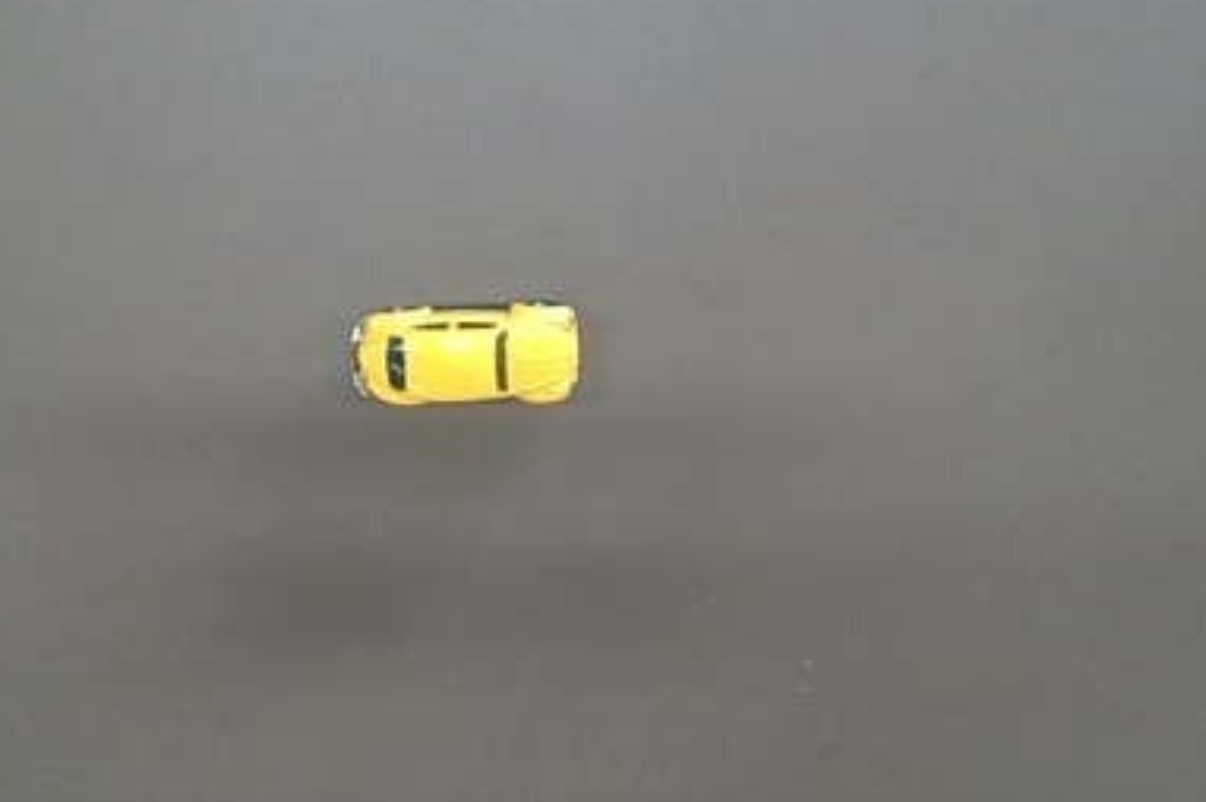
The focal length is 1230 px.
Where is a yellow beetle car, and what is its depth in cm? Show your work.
Location: (434, 355)
Edges: (352, 352), (579, 352)
Apparent size = 579 - 352 = 227 px
Real size ≈ 10.9 cm
Distance = focal length * real size / apparent size = 1230 * 10.9 / 227 = 59.1 cm
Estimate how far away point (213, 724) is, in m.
0.651
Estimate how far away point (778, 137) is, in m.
0.585
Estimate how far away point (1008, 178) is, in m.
0.588
